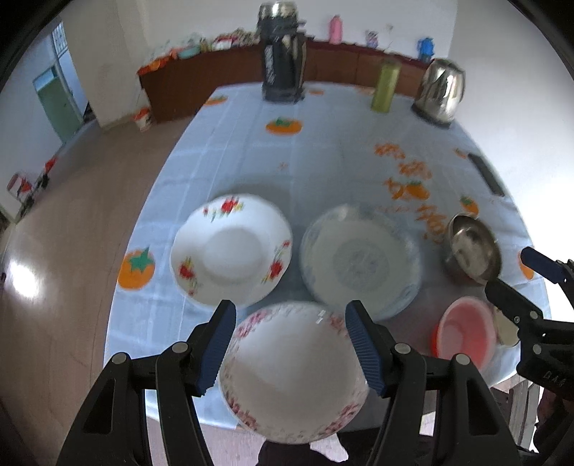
**Quick one: depth of pixel (366, 253)? In inches, please.**
12.3 inches

**Which has the lower depth value, pixel (361, 252) or pixel (180, 111)?**
pixel (361, 252)

**Looking at this photo, is pixel (411, 194) farther from the camera than pixel (185, 225)? Write 1 for yes and 0 for no.**
1

**camera to pixel (443, 236) distance pls
In inches, please.**
13.0 inches

